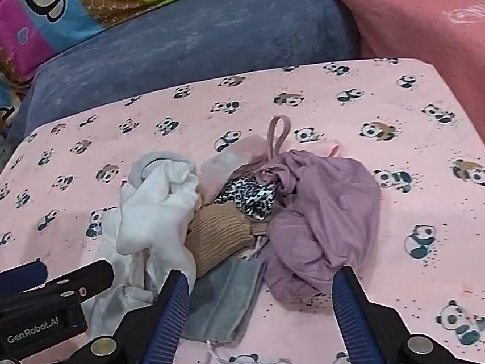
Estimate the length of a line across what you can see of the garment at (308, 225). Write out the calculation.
Actual size ≈ 7.6 cm
Endpoints: (269, 228), (379, 220)
Size in the image = √((379 - 269)² + (228 - 220)²) = 110 px
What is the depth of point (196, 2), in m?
0.82
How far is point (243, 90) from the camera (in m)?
0.43
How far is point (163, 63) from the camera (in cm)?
59.5
